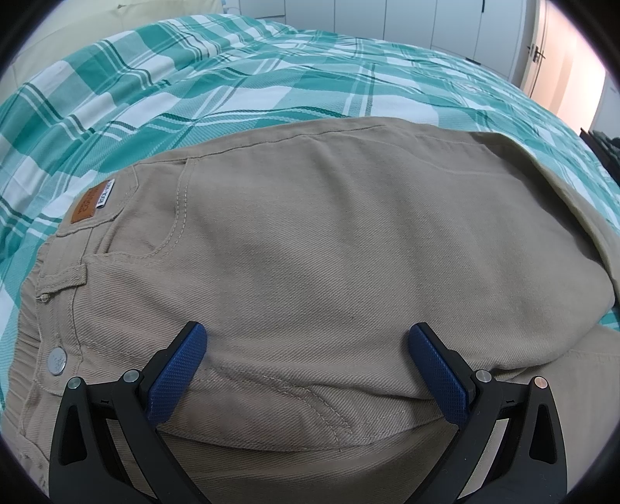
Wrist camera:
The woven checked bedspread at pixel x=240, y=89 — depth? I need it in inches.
9.9 in
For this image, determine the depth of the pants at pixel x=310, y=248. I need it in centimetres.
12.1 cm
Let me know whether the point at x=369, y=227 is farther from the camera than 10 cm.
yes
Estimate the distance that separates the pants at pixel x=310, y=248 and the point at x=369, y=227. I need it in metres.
0.036 m
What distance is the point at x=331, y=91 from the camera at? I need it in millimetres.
237 mm
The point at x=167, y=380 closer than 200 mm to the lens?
yes
